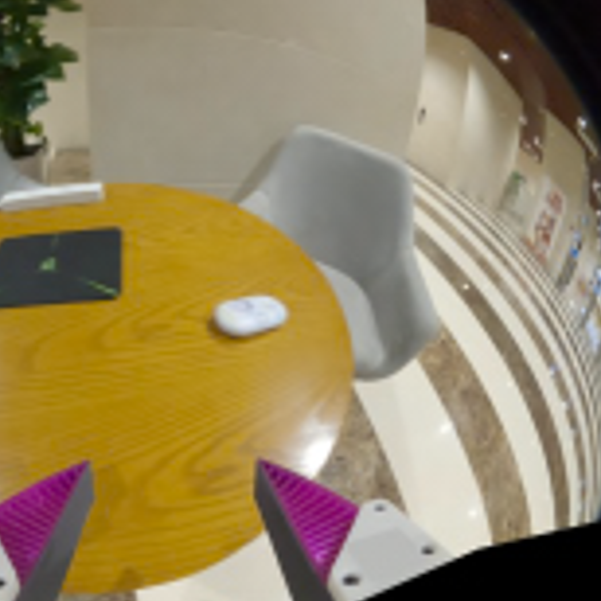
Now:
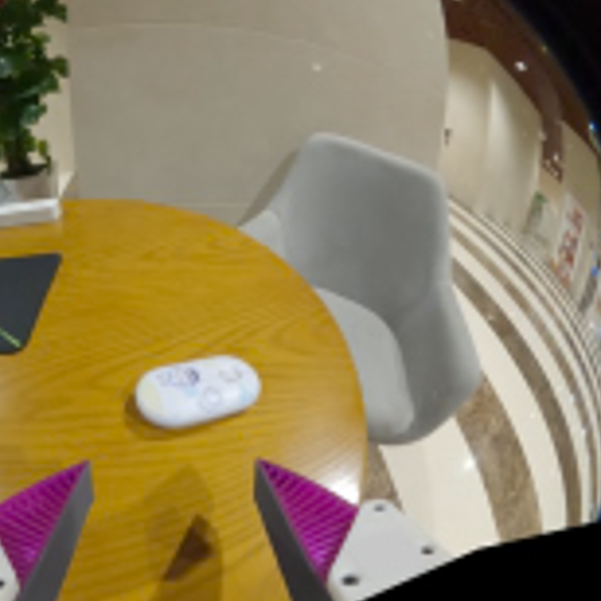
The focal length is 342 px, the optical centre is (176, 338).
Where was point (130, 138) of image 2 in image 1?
[140, 127]
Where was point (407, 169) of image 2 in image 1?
[378, 158]
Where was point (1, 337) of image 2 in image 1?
[96, 289]
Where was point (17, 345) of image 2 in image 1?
[113, 293]
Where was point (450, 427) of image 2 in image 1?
[421, 380]
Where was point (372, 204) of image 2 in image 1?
[347, 187]
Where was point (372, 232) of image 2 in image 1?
[346, 209]
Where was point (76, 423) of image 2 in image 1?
[177, 338]
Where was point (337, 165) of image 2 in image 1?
[318, 154]
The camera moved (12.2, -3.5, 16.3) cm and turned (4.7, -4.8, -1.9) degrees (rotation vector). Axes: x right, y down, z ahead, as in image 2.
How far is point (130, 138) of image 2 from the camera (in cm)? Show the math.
In image 1: (140, 127)
Lens distortion: too large to triangulate
Depth by eye ≈ 88.5 cm
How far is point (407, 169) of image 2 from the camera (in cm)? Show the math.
In image 1: (378, 158)
Lens distortion: too large to triangulate
Depth by eye ≈ 72.8 cm
